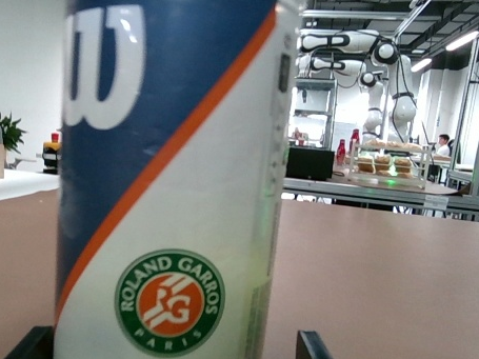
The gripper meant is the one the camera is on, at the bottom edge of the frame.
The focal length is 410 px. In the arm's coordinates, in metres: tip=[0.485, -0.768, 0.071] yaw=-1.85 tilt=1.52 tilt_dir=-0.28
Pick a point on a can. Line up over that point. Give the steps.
Can: at (165, 152)
Spot straight below the gripper: below the picture
Offset right in the picture ≈ -0.005 m
Offset up in the picture ≈ -0.056 m, ignoring height (the point only appears above the landing spot because of the viewpoint)
Picture right, in the arm's axes = (cos(yaw), sin(yaw)) = (cos(-1.85), sin(-1.85)) = (-0.276, -0.961)
Picture up, in the arm's axes = (-sin(yaw), cos(yaw)) = (0.961, -0.276)
Move = offset right × picture right + offset up × picture up = -0.005 × (-0.276, -0.961) + (-0.056) × (0.961, -0.276) = (-0.052, 0.020) m
Target = tip + move = (0.485, -0.768) + (-0.052, 0.020) = (0.433, -0.748) m
Distance to move = √((-0.052)² + 0.020²) = 0.056 m
Already lined up (within 0.02 m)? 0.056 ≥ 0.02, so no
